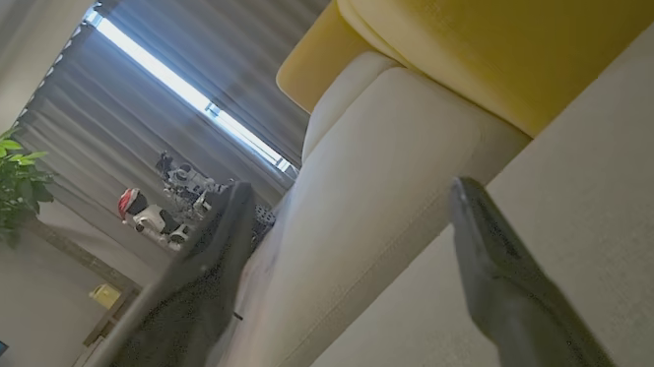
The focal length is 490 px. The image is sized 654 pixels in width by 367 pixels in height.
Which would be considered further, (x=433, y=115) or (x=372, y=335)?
(x=433, y=115)

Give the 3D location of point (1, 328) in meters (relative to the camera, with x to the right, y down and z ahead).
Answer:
(-1.932, 0.859, 2.964)

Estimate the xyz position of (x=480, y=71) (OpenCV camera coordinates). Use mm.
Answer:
(191, -140, 590)

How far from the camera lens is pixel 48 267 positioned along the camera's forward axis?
3581 millimetres

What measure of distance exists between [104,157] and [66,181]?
1.362ft

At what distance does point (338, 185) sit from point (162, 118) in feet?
10.81

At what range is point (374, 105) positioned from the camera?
129.1cm

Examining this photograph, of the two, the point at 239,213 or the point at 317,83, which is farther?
the point at 317,83

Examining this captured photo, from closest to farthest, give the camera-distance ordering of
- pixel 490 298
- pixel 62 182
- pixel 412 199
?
pixel 490 298 → pixel 412 199 → pixel 62 182

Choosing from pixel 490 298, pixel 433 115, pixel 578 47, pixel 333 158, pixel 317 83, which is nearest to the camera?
pixel 490 298

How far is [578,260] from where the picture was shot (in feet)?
0.96

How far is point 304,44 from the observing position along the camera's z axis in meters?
2.94

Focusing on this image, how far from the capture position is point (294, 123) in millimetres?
3936

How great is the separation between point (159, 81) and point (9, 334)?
79.60 inches

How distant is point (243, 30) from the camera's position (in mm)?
3732

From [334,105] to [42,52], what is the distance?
114.64 inches

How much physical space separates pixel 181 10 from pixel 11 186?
5.687 ft

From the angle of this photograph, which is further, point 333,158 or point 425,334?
point 333,158

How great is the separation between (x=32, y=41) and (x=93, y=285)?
1.95 metres

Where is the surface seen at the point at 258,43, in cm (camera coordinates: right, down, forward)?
(-53.2, -109.4, 375.5)

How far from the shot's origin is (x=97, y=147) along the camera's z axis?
13.376 ft

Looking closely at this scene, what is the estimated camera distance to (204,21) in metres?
3.72

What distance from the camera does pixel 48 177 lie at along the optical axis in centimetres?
349.5
